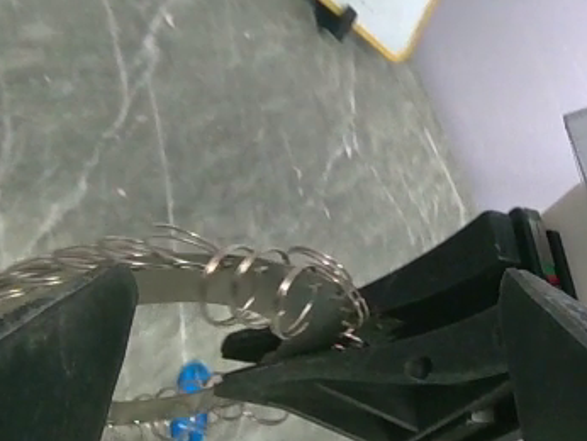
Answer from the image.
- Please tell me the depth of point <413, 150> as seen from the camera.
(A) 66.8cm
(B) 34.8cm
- (A) 66.8cm
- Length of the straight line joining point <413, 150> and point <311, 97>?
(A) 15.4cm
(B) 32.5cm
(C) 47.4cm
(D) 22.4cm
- (A) 15.4cm
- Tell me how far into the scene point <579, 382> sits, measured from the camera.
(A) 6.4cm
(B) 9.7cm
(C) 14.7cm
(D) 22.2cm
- (B) 9.7cm
